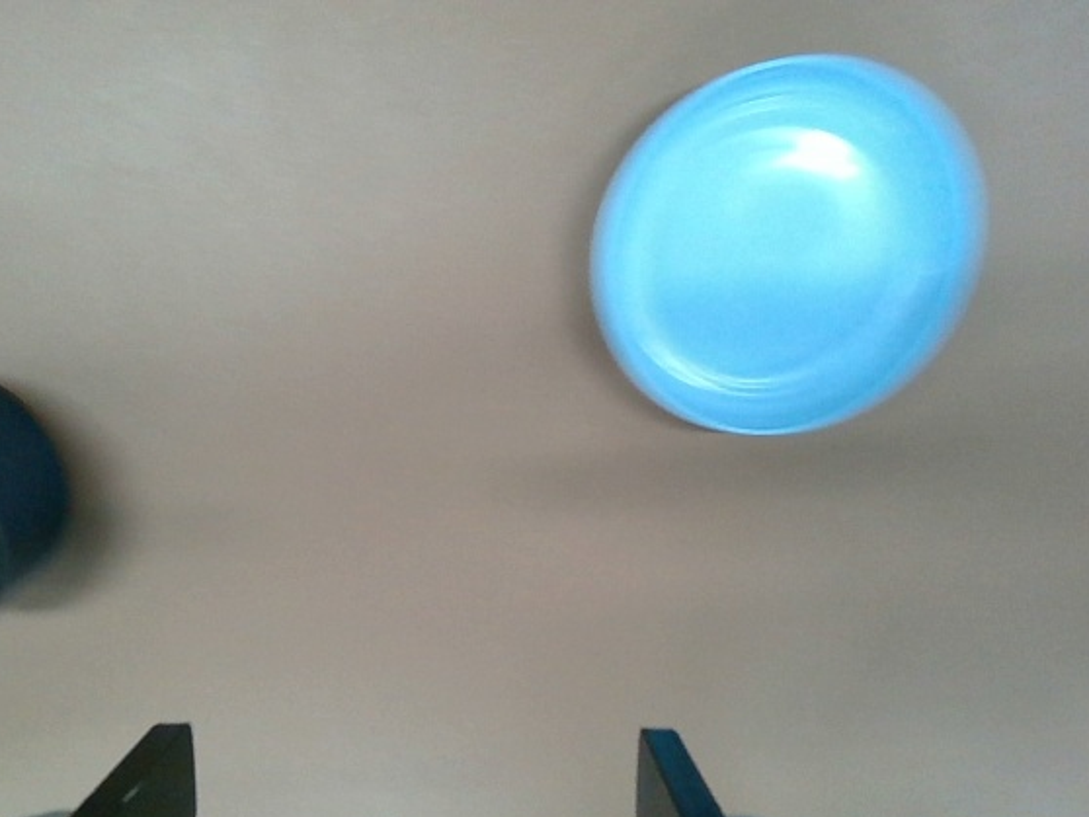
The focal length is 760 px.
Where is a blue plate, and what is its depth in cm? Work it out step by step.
Location: (791, 225)
Opposite edges: (788, 59), (788, 431)
Apparent size = 431 - 59 = 372 px
True size ≈ 20.0 cm
Distance = focal length · true size / apparent size = 760 · 20.0 / 372 = 40.9 cm
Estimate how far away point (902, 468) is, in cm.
47.1
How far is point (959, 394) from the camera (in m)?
0.45
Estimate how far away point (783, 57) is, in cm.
39.9
